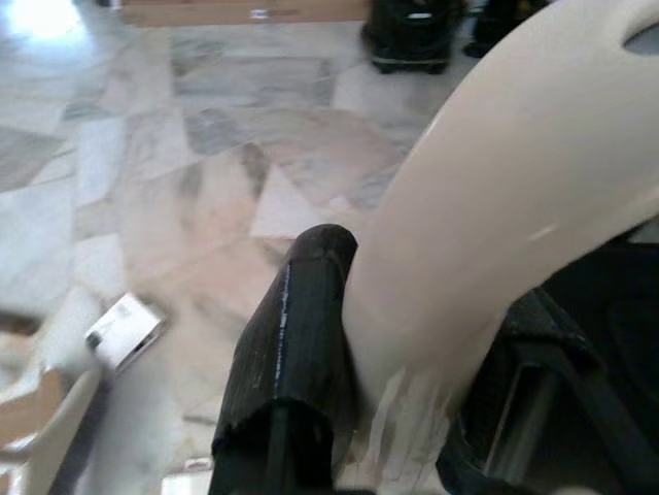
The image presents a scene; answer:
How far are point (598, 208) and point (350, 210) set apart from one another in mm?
982

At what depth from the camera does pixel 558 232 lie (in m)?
0.066

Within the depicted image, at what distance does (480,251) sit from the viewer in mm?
70

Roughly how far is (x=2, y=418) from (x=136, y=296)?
30.6cm

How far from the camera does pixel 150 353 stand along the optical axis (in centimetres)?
84.1

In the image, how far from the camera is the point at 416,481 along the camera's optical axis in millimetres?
74

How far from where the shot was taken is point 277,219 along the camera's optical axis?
102.9cm

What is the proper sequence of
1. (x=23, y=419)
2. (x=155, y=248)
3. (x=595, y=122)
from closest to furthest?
(x=595, y=122) < (x=23, y=419) < (x=155, y=248)

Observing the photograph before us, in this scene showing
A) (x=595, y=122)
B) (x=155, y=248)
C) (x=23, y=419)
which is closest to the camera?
(x=595, y=122)

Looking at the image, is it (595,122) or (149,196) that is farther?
(149,196)

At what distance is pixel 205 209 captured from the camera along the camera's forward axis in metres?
1.050

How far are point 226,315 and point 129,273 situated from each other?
0.256 m

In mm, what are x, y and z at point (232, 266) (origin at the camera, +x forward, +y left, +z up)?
(948, 226, -60)

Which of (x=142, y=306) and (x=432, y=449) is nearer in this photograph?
(x=432, y=449)

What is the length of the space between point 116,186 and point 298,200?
48.7 centimetres

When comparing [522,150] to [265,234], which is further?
[265,234]

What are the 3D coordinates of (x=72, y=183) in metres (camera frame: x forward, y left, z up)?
(1.113, 0.694, 0.151)

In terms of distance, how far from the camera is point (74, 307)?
89.7cm

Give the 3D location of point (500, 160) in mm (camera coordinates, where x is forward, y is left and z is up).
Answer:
(66, -27, 13)

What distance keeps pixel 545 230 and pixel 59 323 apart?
40.51 inches

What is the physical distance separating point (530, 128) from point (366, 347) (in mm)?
41

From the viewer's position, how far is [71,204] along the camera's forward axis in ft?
3.494

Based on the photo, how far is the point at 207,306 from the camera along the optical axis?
0.893m
